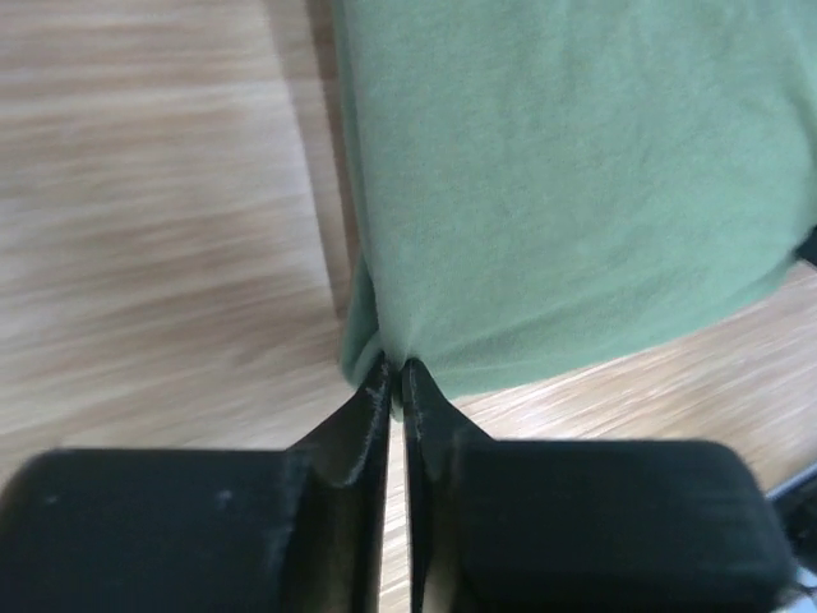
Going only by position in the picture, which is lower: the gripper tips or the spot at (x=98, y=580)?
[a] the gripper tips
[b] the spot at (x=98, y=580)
b
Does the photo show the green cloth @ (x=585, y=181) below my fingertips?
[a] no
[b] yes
a
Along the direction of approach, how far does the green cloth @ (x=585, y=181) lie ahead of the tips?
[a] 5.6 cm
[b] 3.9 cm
a
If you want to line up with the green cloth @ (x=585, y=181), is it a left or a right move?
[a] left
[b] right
b
